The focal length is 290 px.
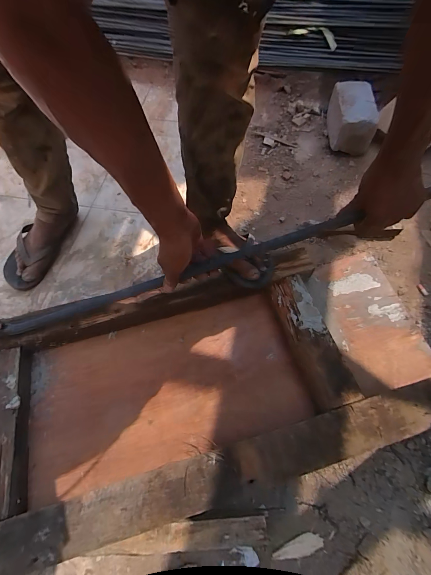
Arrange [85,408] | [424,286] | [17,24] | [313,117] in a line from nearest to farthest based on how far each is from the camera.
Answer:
[17,24]
[85,408]
[424,286]
[313,117]

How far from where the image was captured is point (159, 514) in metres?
0.410

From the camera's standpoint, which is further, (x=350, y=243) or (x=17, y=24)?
(x=350, y=243)

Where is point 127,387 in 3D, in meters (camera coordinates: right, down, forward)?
(-0.172, 0.196, 0.558)

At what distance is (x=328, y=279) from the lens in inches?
26.23

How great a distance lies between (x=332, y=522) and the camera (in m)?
0.476

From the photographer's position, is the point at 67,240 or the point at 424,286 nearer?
the point at 424,286

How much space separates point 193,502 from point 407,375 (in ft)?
1.471

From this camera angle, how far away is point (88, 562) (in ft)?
1.561

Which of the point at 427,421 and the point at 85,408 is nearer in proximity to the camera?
the point at 427,421

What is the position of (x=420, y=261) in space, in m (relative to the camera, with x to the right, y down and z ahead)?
(0.480, -0.061, 0.670)

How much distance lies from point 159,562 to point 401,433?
44.8 centimetres

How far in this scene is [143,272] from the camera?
0.724 metres

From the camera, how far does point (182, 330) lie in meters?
0.619

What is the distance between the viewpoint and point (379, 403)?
0.478 meters

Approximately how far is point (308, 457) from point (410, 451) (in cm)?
22.7

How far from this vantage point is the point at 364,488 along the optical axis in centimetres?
49.4

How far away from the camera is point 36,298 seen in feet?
2.342

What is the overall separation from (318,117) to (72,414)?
1.044 m

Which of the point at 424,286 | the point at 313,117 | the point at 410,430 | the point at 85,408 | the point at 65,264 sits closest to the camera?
the point at 410,430

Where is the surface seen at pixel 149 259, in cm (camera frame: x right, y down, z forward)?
(-16.9, -7.2, 73.6)

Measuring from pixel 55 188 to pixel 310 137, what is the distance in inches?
28.92

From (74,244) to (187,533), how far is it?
695 mm
